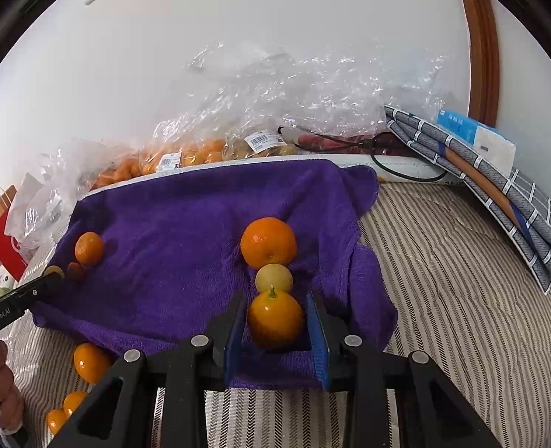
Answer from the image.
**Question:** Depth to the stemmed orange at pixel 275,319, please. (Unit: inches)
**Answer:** It's about 3.9 inches away.

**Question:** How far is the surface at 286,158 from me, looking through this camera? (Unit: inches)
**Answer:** Estimated at 10.2 inches.

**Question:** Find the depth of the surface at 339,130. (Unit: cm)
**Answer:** The surface at 339,130 sits about 26.2 centimeters away.

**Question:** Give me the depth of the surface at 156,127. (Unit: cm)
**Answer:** I'd say 37.5 centimeters.

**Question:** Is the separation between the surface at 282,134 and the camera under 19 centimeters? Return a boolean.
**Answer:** False

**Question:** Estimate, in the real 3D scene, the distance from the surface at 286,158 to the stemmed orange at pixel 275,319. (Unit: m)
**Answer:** Around 0.201 meters, point to point.

